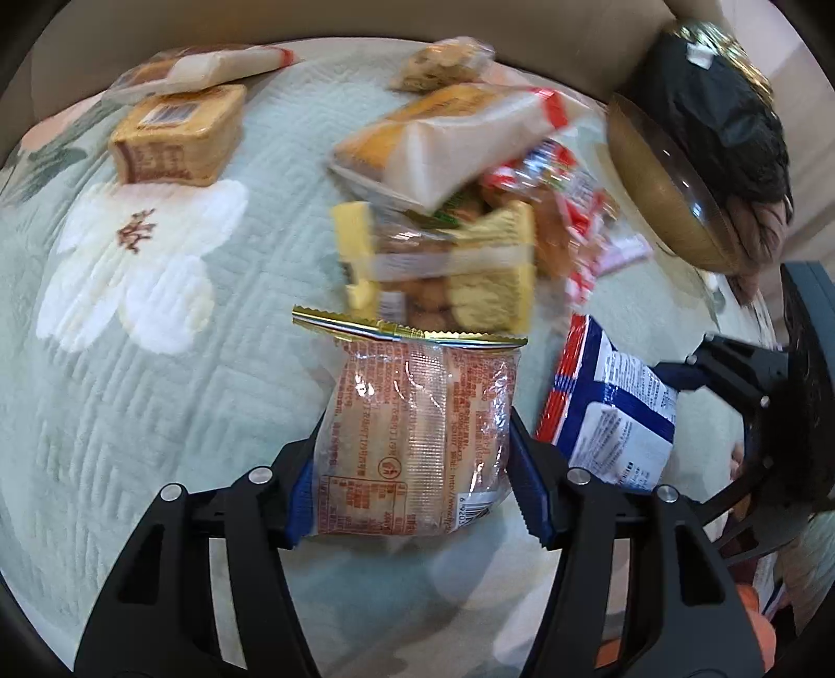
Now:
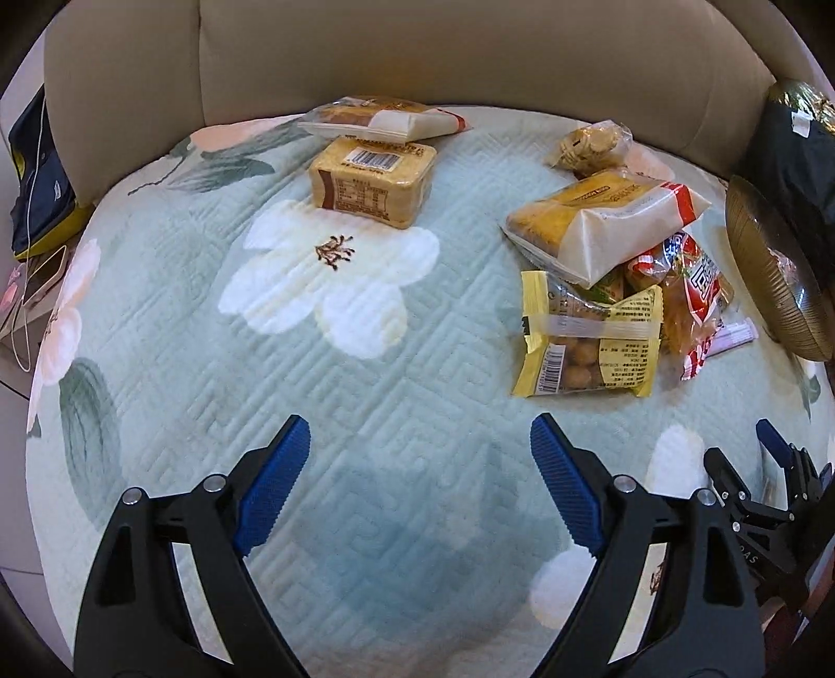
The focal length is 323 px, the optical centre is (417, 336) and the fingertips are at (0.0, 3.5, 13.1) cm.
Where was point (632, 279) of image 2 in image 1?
[489, 198]
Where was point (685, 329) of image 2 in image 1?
[565, 250]
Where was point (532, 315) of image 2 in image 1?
[355, 259]
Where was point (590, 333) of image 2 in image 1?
[432, 270]
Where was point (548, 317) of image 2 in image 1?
[373, 258]
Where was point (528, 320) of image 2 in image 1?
[351, 266]
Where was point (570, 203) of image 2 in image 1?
[407, 120]
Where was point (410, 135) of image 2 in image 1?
[213, 76]
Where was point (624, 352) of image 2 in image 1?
[485, 286]
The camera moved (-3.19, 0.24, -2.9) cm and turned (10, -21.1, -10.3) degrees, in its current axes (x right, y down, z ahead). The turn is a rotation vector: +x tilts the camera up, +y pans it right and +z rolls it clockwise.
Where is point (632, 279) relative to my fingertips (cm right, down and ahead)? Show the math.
In image 1: (489, 198)
Lens distortion: too large to triangulate
Estimated depth ≈ 16.3 cm
Right of the camera ≈ 13.1 cm
Down from the camera ≈ -3.5 cm
From the fingertips = (right, down, depth) − fingertips = (13.1, -3.5, 16.3) − (0.0, 3.5, 13.1) = (13.1, -7.0, 3.2) cm
Is that point where the fingertips would close? no
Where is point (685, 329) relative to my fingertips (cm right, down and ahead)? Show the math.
In image 1: (565, 250)
Lens distortion: too large to triangulate
Estimated depth ≈ 15.0 cm
Right of the camera ≈ 16.8 cm
Down from the camera ≈ -0.4 cm
From the fingertips = (right, down, depth) − fingertips = (16.8, -0.4, 15.0) − (0.0, 3.5, 13.1) = (16.8, -3.9, 1.9) cm
Is that point where the fingertips would close? no
